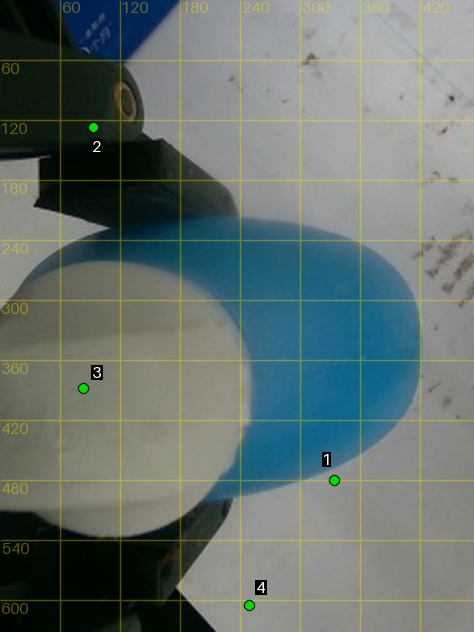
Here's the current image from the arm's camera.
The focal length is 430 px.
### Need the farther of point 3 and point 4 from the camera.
point 4

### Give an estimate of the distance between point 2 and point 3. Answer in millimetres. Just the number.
41

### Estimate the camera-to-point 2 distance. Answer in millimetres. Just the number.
61

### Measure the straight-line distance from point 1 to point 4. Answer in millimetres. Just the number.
88

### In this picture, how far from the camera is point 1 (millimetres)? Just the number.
236

